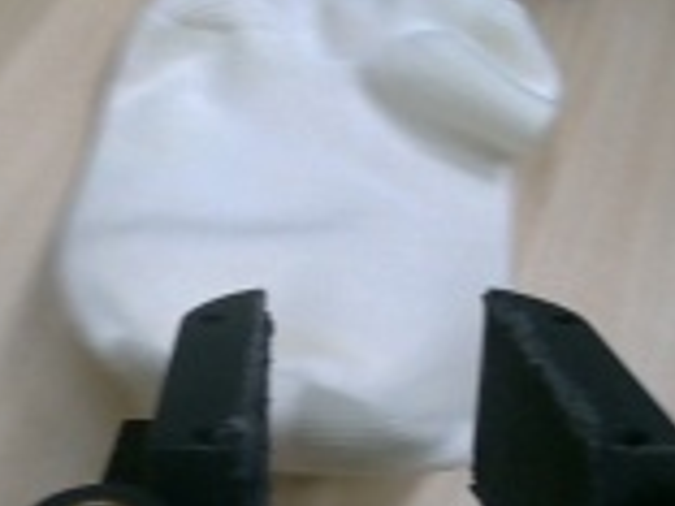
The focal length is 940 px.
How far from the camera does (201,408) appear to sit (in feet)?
0.261

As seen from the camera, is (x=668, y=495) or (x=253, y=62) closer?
(x=668, y=495)

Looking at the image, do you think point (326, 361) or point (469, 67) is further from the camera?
point (469, 67)

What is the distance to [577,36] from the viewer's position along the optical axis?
0.779 feet

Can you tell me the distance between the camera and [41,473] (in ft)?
0.489

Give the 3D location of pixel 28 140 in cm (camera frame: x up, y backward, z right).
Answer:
(2.2, -18.3, -6.1)

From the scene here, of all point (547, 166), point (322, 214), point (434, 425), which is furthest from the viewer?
point (547, 166)

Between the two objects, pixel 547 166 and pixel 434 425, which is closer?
pixel 434 425

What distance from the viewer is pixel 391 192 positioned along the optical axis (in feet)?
0.632

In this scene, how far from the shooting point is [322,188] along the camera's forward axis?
7.49 inches

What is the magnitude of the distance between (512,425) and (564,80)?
0.151 meters

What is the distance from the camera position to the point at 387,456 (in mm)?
150

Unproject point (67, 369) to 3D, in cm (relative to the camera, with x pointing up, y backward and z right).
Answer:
(-2.0, -16.0, -4.7)

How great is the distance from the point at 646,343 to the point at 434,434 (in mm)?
62

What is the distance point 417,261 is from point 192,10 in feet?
0.226

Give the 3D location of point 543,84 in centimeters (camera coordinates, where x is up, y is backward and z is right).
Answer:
(3.6, -20.4, 4.3)

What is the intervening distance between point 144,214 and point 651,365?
103mm

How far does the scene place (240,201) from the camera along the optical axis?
0.182 metres

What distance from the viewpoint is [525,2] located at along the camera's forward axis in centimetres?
24.0

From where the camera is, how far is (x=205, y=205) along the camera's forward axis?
17.8 cm

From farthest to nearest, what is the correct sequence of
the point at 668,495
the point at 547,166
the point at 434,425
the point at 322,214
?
1. the point at 547,166
2. the point at 322,214
3. the point at 434,425
4. the point at 668,495

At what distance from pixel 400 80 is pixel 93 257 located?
0.075m

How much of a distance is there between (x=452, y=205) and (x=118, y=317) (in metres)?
0.074
